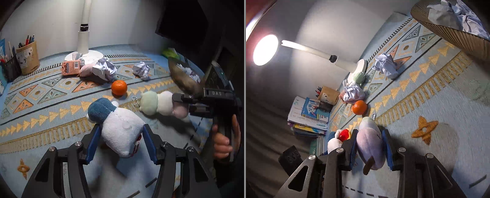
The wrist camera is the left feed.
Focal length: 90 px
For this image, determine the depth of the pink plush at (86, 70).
0.223 m
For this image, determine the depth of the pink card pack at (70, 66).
0.233 m
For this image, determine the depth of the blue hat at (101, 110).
0.116 m
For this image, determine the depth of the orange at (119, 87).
0.214 m
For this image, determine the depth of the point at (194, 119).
0.229 m
